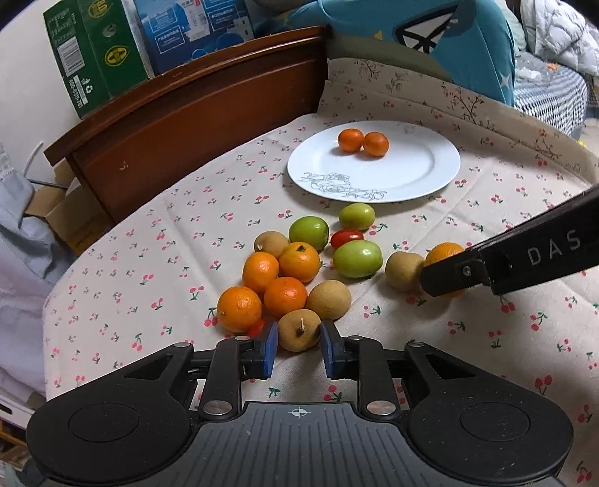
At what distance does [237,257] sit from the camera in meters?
0.252

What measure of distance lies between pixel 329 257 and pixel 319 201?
0.271ft

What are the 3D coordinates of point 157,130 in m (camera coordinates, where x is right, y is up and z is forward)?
(-0.210, 0.189, 0.342)

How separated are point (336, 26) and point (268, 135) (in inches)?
9.21

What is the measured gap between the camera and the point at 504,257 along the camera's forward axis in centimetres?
8.4

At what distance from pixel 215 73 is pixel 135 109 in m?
0.130

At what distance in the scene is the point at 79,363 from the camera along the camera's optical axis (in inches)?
7.84

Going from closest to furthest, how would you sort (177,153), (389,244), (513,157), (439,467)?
1. (439,467)
2. (389,244)
3. (513,157)
4. (177,153)

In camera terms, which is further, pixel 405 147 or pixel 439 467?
pixel 405 147

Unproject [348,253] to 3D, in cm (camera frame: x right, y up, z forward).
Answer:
(3.5, 0.4, 19.8)

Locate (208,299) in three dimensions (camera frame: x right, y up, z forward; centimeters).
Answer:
(-7.7, -3.3, 22.5)

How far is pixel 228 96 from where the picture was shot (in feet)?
1.218

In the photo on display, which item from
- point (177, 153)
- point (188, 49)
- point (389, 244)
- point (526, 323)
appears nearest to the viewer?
point (526, 323)

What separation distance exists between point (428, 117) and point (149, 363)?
1.349 ft

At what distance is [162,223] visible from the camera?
0.322m

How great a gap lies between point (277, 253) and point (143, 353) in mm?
143

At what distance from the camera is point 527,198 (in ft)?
0.717

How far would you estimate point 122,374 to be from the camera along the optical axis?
0.071 m

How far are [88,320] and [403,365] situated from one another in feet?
1.010

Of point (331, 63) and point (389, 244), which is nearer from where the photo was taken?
point (389, 244)

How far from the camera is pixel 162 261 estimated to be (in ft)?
0.896

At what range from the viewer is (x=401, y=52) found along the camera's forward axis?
29.3 cm

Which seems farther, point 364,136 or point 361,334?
point 364,136
